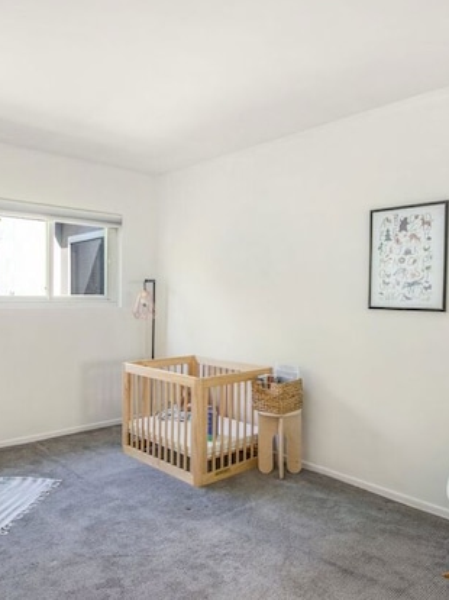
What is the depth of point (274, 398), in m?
3.268
